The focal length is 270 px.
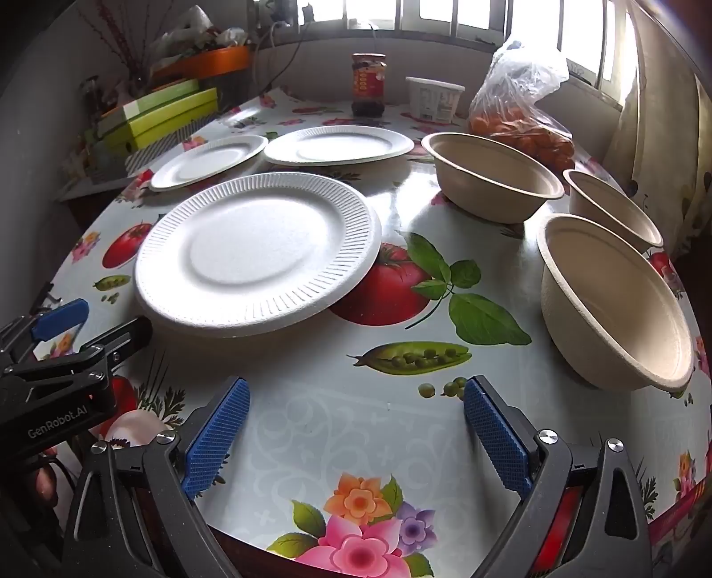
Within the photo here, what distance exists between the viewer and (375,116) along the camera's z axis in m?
0.444

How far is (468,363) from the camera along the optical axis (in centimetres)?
12.5

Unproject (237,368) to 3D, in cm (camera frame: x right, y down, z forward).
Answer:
(-5.8, 3.3, 12.3)

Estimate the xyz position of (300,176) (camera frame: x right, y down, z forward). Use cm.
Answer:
(-4.9, -11.1, 22.2)

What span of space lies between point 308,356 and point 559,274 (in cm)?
12.1

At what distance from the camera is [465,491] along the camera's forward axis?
0.279ft

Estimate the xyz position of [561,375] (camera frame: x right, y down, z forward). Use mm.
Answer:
(114, 40, 116)

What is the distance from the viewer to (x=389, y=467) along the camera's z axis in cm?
9.5

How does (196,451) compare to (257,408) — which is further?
(257,408)

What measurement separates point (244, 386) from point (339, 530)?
7.2 centimetres

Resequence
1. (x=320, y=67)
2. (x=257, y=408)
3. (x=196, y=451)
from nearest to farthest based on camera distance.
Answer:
(x=196, y=451)
(x=257, y=408)
(x=320, y=67)

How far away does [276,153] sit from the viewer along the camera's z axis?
0.271 meters

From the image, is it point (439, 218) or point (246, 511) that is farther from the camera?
point (439, 218)

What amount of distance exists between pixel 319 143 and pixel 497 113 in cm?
31.5

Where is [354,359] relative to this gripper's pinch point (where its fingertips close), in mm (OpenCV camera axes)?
(-2, -9, -2)

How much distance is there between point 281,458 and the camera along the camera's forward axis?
0.096m

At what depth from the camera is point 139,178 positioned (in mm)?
281

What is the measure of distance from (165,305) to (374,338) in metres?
0.115

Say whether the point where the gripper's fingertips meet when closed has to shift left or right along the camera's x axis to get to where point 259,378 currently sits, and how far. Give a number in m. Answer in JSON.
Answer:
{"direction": "left", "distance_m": 0.046}

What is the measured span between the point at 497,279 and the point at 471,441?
0.349 feet

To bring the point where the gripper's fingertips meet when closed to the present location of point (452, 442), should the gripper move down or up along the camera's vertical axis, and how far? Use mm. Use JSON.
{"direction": "down", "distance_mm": 23}

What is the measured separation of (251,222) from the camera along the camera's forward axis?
0.628ft

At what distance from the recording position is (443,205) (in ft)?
0.713

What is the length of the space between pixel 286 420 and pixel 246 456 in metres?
0.024

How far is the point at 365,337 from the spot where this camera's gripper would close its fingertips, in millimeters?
20

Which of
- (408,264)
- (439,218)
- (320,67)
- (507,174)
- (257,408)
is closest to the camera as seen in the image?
(257,408)

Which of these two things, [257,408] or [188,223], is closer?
[257,408]
